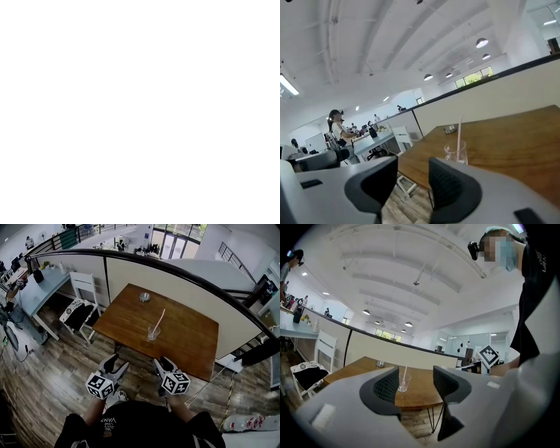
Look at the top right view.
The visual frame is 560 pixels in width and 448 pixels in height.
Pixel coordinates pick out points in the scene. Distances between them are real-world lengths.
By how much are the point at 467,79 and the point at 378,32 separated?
17.801ft

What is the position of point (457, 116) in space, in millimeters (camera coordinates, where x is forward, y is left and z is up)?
(771, -332, -42)

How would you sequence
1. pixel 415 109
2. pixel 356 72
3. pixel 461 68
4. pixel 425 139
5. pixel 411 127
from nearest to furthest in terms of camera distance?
1. pixel 425 139
2. pixel 415 109
3. pixel 411 127
4. pixel 356 72
5. pixel 461 68

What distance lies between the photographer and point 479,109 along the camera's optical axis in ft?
2.047

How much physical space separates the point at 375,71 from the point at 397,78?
1235 mm

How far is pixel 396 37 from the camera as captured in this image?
2.759m

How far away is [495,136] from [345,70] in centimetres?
458.8

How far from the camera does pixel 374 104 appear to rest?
15.927 ft

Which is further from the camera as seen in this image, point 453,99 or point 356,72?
point 356,72

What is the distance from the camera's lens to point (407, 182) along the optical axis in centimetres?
114.1

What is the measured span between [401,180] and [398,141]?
0.684m

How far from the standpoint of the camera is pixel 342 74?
2.977 m

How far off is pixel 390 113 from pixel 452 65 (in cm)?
525.7

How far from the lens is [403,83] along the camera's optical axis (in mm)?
4868

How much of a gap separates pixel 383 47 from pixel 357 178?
4141 mm

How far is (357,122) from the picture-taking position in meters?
4.340

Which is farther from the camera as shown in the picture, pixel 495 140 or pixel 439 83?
pixel 439 83

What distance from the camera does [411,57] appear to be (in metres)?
4.413

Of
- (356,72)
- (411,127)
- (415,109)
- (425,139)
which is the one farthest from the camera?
(356,72)

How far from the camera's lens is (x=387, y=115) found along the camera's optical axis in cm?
508.8

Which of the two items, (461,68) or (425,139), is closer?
(425,139)

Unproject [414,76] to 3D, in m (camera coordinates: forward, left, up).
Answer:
(5.337, 0.313, 2.176)

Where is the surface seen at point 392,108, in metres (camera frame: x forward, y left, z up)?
(5.277, 1.658, 0.219)
